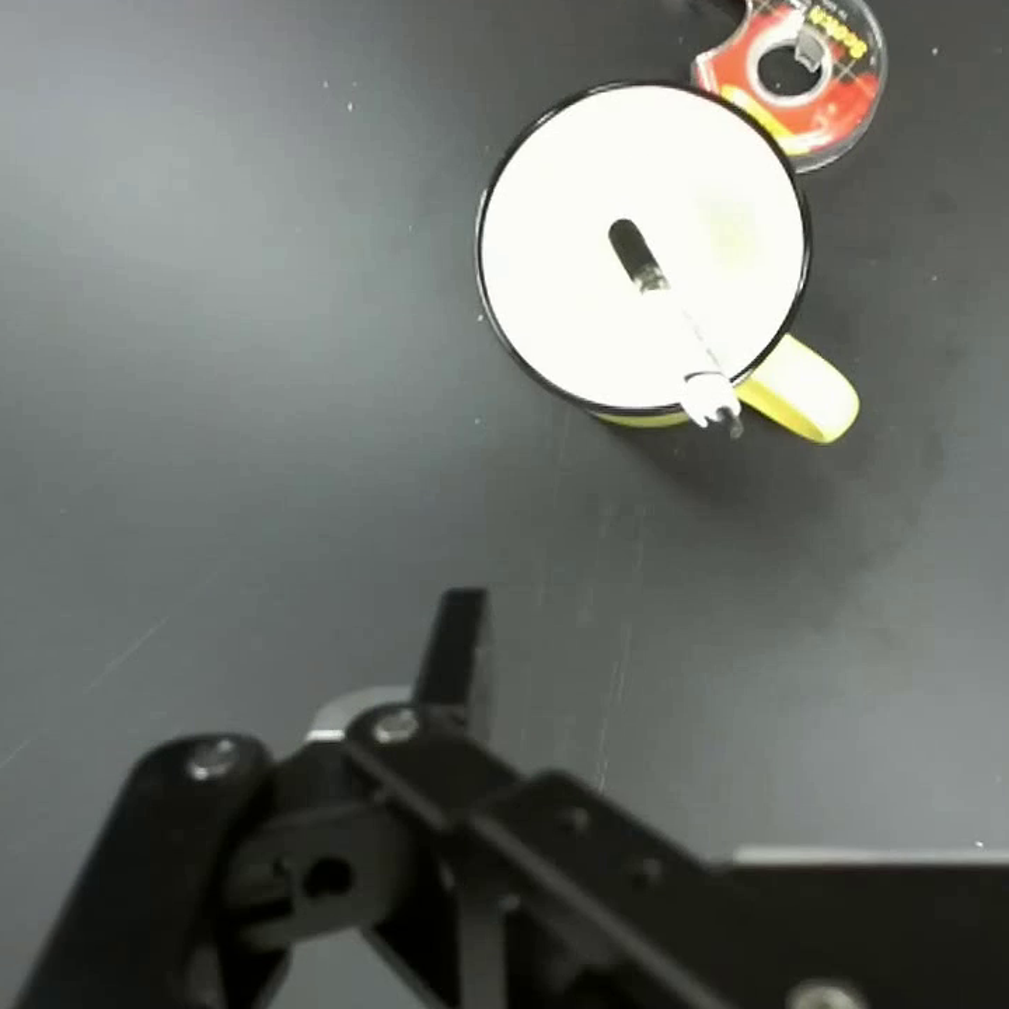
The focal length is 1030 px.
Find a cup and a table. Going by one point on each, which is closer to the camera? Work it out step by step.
Cup: at (555, 251), depth ≈ 29.8 cm
Table: at (171, 422), depth ≈ 39.3 cm
Compare the depths: 29.8 < 39.3
Answer: cup
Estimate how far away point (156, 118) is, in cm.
39.6
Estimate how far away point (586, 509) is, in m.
0.377
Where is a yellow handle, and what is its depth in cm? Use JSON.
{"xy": [806, 391], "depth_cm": 29.8}
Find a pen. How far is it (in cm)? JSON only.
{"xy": [684, 331], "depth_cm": 28.8}
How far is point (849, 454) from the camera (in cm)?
36.9
